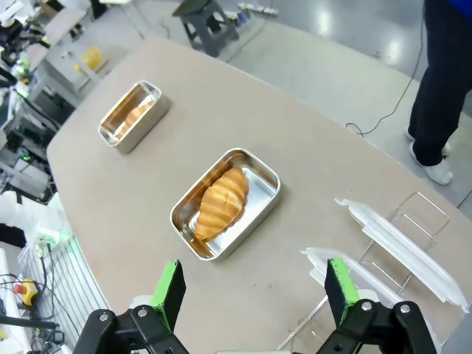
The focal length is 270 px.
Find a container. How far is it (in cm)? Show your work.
Location: (262, 180)
Edges: (199, 179), (252, 230)
Span in pixels = √((252 - 199)² + (230 - 179)²) = 74 px
Physical span ≈ 12.7 cm
Depth = focal length · physical span / span in pixels = 270 · 12.7 / 74 = 46.3 cm
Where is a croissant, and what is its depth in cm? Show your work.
Location: (223, 199)
Edges: (195, 231), (246, 179)
Span in pixels = √((246 - 195)² + (231 - 179)²) = 73 px
Physical span ≈ 13.1 cm
Depth = focal length · physical span / span in pixels = 270 · 13.1 / 73 = 48.5 cm
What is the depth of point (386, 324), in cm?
8.2
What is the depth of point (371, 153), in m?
0.44
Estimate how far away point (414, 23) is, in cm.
157.0
